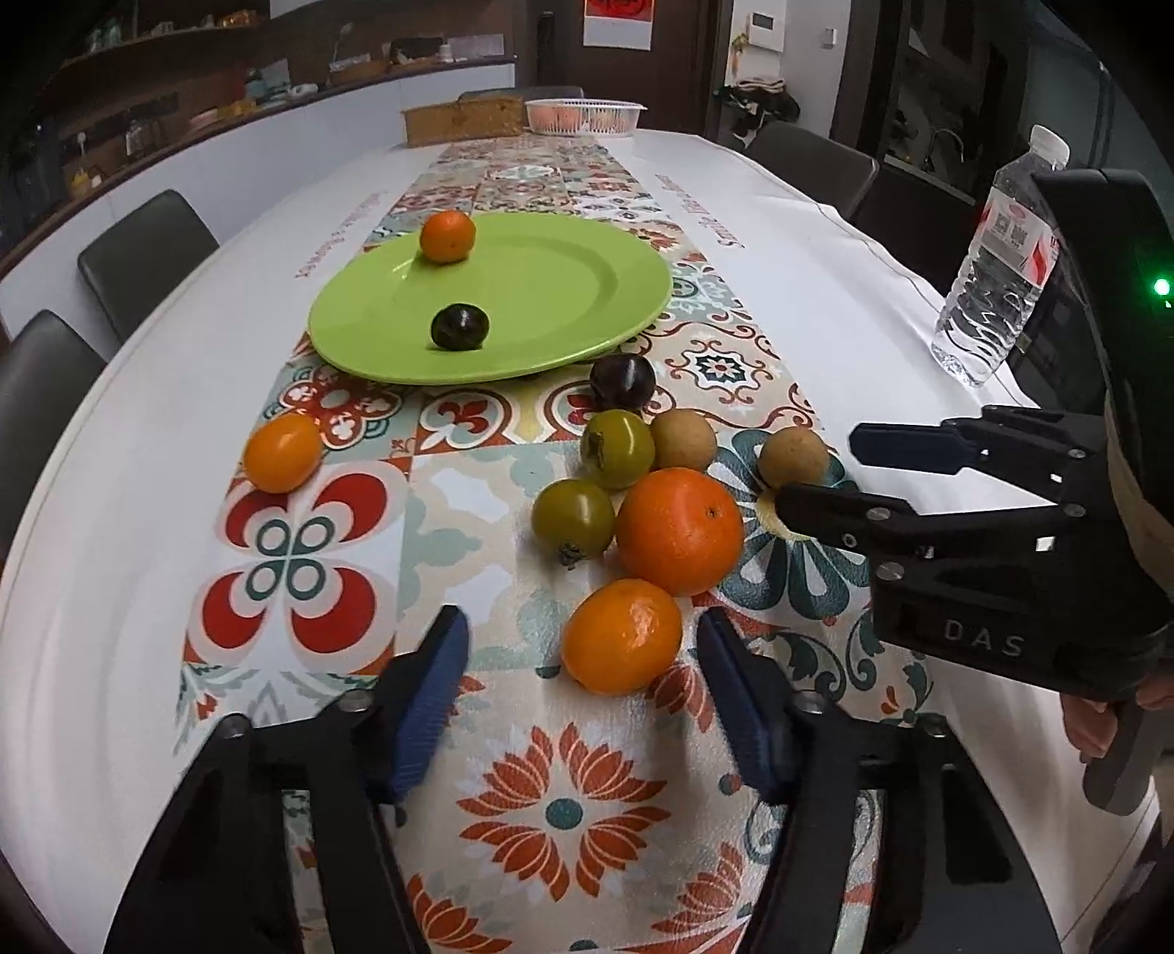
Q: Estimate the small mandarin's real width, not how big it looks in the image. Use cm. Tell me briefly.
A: Width-wise, the small mandarin comes in at 3.5 cm.
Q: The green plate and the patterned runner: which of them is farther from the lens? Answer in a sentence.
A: Of the pair the green plate and the patterned runner, the one farther out is the green plate.
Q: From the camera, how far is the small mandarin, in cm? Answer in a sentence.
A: In camera coordinates, the small mandarin has a depth of 11.6 cm.
